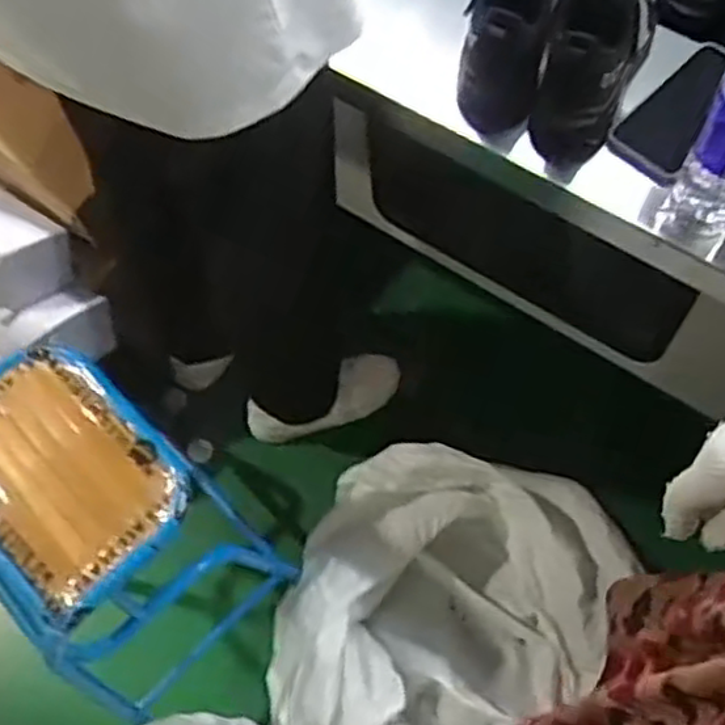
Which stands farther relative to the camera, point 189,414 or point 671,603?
point 189,414

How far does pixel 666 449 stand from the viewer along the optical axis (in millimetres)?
1515

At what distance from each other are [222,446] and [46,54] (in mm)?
828

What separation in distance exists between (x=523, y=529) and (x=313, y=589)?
0.333m

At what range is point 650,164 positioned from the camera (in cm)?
73.5

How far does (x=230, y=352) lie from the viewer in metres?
1.405

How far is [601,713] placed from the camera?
0.850 meters

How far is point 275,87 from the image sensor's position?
70.1cm

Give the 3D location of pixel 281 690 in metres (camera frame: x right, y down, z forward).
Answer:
(-0.115, 0.463, 1.140)

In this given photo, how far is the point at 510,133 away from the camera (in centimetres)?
80.9

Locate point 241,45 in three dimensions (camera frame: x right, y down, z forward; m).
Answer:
(-0.094, -0.248, 0.656)

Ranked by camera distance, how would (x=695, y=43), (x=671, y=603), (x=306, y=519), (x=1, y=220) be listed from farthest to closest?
1. (x=306, y=519)
2. (x=1, y=220)
3. (x=671, y=603)
4. (x=695, y=43)

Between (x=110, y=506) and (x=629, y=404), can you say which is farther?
(x=629, y=404)

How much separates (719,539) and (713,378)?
1.842ft

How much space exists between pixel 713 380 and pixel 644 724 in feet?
1.466

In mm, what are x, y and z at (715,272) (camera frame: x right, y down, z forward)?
(309, -79, 711)

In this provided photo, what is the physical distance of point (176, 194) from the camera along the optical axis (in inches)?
48.47

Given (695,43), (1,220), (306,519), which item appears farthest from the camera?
(306,519)

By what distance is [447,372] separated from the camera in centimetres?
151.9

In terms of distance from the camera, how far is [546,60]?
717 millimetres

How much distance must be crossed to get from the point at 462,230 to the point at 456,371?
0.393 meters

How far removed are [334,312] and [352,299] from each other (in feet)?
0.124

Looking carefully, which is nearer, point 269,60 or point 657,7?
point 269,60
